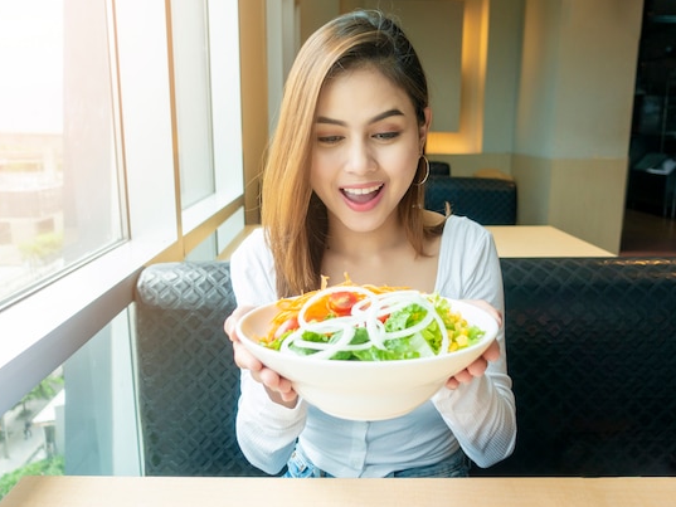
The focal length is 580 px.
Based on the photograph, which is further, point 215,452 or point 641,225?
point 641,225

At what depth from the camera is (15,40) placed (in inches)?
41.8

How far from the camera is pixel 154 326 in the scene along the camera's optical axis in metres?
1.26

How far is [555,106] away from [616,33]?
2.44 ft

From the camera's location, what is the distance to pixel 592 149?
16.6 feet

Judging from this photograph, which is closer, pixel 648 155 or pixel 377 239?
pixel 377 239

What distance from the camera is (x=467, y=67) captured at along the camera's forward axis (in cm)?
708

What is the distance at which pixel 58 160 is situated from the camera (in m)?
1.26

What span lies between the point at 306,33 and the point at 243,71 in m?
3.92

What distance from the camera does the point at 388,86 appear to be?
1.00 meters

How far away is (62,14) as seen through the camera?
49.3 inches

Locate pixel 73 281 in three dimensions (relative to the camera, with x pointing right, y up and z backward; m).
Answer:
(-0.54, -0.06, -1.18)

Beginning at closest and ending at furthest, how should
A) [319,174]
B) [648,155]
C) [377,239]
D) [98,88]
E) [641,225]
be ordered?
[319,174]
[377,239]
[98,88]
[641,225]
[648,155]

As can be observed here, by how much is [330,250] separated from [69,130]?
65cm

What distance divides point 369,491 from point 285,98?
65 centimetres

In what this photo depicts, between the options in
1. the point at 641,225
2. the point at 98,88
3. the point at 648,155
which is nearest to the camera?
the point at 98,88

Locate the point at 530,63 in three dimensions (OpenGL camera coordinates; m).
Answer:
(1.94, 1.91, -5.87)

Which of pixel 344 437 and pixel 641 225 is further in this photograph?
pixel 641 225

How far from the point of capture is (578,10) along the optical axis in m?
4.83

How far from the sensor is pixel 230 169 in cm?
291

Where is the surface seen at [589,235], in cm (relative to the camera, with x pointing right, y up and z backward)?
(224, 16, -520)

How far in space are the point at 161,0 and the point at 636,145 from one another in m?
9.71

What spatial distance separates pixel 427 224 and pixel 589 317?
419mm
